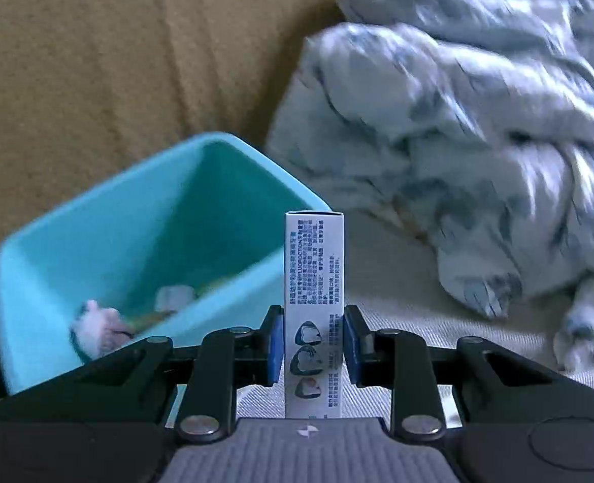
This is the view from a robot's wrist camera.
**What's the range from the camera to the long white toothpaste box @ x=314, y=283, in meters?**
0.125

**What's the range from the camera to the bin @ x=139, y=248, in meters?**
0.357

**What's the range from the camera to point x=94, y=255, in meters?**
0.325

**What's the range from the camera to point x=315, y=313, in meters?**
0.125

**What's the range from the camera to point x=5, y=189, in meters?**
0.305

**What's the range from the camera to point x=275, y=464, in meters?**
0.052

